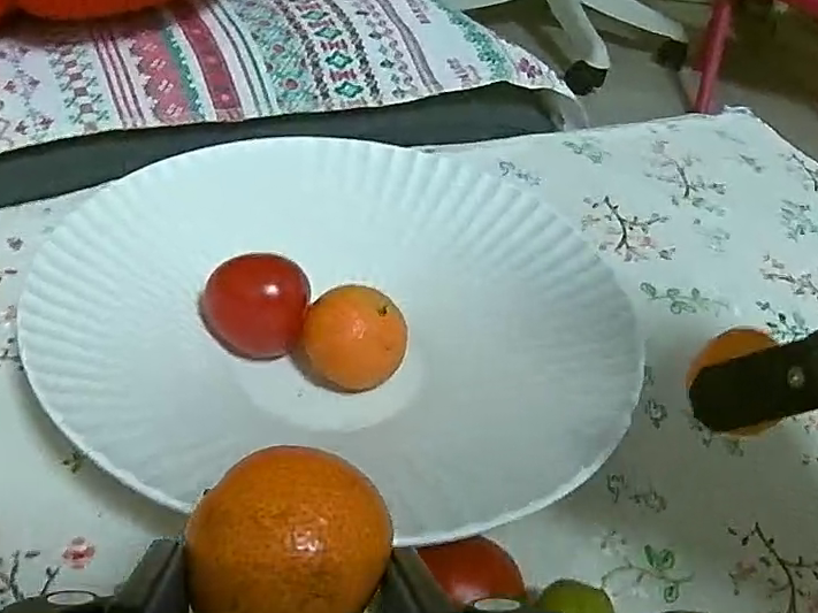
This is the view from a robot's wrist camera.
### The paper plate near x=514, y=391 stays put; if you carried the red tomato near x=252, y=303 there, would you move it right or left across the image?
Right

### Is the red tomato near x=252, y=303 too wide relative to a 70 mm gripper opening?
No

